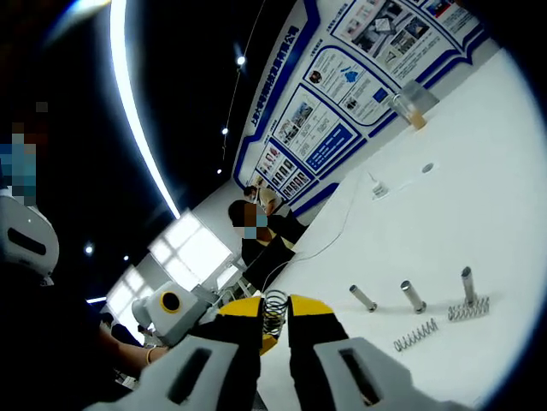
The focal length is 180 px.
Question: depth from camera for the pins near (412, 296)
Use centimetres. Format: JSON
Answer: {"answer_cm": 13.7}

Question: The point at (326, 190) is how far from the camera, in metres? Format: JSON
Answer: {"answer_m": 3.165}

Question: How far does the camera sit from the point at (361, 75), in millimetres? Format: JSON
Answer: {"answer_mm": 1409}

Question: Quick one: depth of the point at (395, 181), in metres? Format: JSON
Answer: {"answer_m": 0.460}

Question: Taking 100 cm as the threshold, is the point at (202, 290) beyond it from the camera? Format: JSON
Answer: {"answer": true}

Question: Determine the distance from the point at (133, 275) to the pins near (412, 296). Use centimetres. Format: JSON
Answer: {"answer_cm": 554.8}

